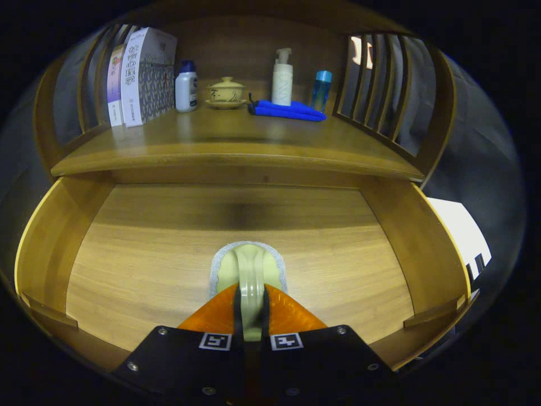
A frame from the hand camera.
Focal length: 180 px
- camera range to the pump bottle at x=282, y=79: 12.0 inches
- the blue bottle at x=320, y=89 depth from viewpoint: 12.6 inches
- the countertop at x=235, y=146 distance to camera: 6.8 inches
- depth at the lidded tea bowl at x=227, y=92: 11.0 inches
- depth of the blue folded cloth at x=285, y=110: 11.4 inches
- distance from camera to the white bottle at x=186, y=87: 9.7 inches
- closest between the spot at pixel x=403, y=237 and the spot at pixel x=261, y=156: the spot at pixel x=261, y=156
